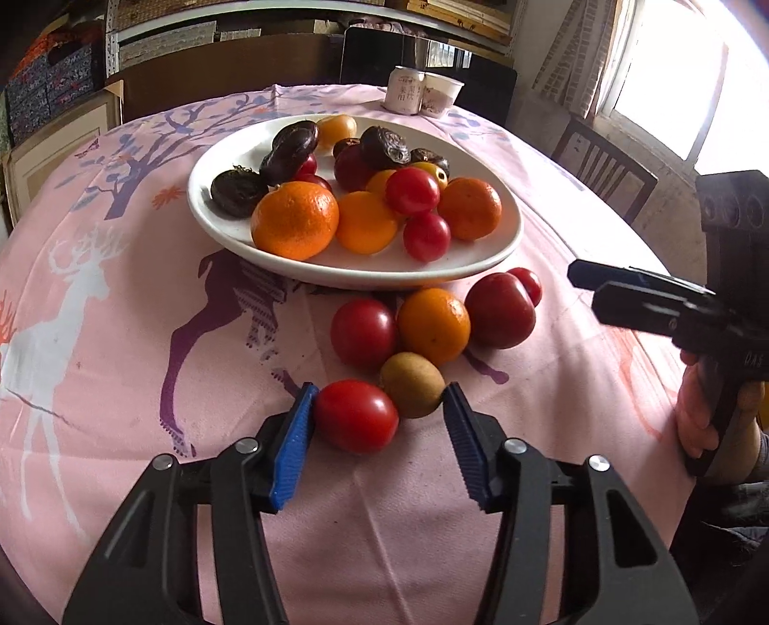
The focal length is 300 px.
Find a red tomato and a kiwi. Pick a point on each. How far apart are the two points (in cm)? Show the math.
Red tomato: pixel (355, 416), depth ~ 10.1 cm
Kiwi: pixel (411, 384), depth ~ 11.5 cm
Gap in the image plane ~ 2.3 cm
Depth gap = 11.5 - 10.1 = 1.4 cm
Straight-line distance = sqrt(gap in the image plane**2 + depth gap**2) = sqrt(2.3**2 + 1.4**2) = 2.7 cm
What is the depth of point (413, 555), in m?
0.090
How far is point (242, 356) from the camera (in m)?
0.131
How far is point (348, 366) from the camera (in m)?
0.137
